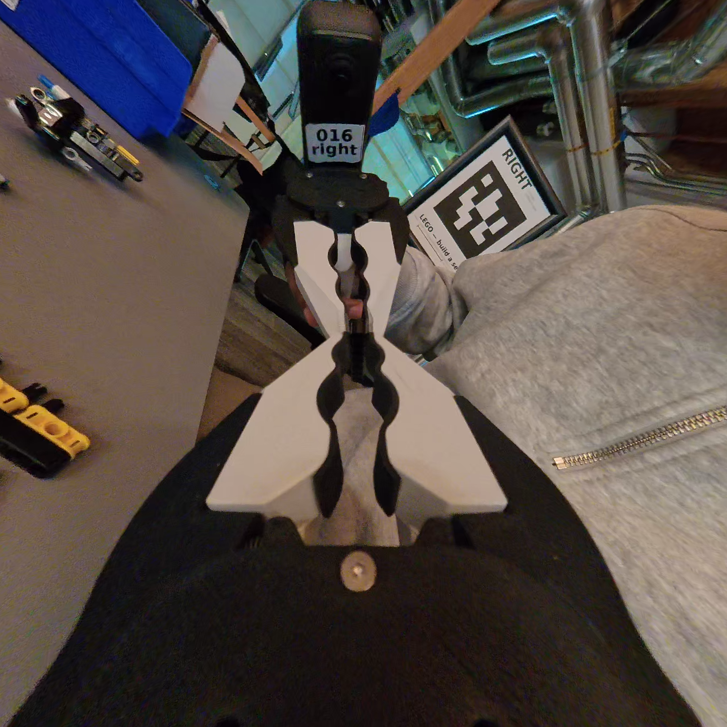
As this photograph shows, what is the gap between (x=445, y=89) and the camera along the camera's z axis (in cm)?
338.5

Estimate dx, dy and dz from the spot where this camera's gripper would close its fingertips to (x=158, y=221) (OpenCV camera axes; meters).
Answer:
(-0.184, -0.113, 0.122)

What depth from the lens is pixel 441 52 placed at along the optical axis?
7.271 ft

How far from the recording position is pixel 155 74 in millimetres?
315

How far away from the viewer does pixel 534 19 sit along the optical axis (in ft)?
6.423

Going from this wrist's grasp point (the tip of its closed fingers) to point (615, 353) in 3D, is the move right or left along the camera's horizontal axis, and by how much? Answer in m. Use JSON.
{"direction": "right", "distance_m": 0.169}

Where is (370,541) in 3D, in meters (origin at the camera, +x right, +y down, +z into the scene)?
(0.004, 0.109, 0.187)

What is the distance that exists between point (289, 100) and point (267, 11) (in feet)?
10.504

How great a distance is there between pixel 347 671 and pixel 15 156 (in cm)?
30.9

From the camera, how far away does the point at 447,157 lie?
4.734 metres

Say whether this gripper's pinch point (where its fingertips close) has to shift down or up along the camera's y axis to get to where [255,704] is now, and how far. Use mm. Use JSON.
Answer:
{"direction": "down", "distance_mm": 57}

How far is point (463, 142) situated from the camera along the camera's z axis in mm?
3779

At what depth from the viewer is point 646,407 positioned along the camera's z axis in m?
0.180

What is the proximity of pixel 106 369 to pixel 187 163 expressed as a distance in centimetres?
43.1

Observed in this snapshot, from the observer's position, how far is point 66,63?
11.89 inches

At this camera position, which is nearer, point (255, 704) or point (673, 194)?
point (255, 704)

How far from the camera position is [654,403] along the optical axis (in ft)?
0.588

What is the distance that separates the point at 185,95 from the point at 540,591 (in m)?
0.484

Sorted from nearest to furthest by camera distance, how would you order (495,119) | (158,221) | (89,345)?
1. (89,345)
2. (158,221)
3. (495,119)

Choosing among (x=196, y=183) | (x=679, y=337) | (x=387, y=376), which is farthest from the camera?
(x=196, y=183)

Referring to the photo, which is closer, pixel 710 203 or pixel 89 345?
pixel 89 345

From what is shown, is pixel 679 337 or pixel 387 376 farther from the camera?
pixel 679 337

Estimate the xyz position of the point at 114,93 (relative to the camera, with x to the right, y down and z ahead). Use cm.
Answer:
(-26.2, -28.4, 32.1)

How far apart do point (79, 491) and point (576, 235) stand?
15.55 inches

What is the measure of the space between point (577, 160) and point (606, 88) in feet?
1.708

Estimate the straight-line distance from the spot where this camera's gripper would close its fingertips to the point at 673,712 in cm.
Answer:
13.4

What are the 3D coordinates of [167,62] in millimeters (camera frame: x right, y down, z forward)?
(-199, -306, 310)
